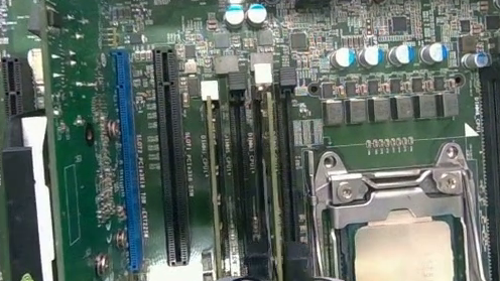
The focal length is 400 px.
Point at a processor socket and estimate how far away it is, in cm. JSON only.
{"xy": [403, 250], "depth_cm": 17.1}
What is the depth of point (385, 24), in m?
0.178
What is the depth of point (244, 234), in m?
0.171
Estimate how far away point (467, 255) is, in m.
0.176
